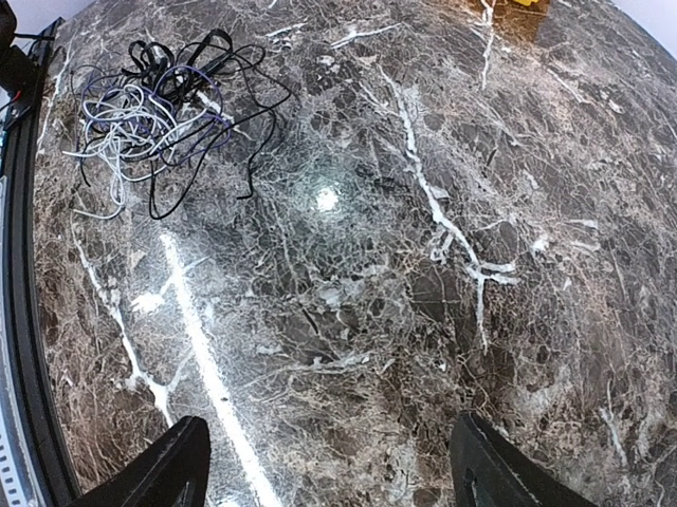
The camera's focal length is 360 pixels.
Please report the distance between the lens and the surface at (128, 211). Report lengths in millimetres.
263 mm.
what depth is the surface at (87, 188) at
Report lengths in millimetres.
283 mm.
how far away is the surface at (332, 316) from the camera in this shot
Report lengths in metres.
0.212 m.
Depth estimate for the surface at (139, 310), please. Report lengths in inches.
9.2 in.
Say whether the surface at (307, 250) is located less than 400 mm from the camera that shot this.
Yes.
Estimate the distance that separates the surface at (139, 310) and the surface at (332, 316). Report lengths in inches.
5.5 in.
